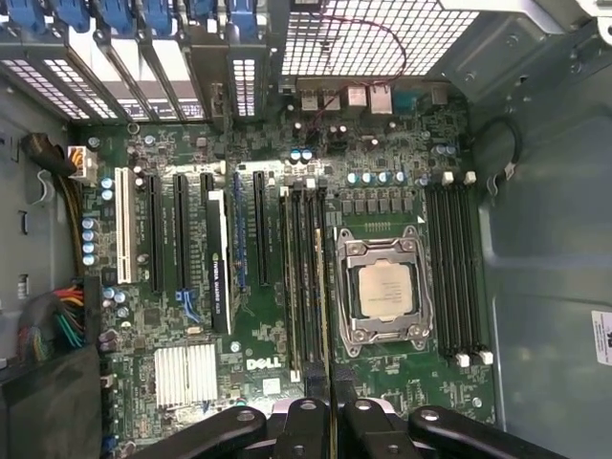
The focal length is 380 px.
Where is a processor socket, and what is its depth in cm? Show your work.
Location: (383, 303)
Edges: (377, 239), (387, 342)
Apparent span = sqrt((387 - 377)^2 + (342 - 239)^2) = 103 px
True span: about 8.3 cm
Depth = focal length * true span / apparent span = 380 * 8.3 / 103 = 30.6 cm
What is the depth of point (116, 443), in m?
0.28
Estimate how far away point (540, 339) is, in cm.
26.4
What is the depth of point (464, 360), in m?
0.30
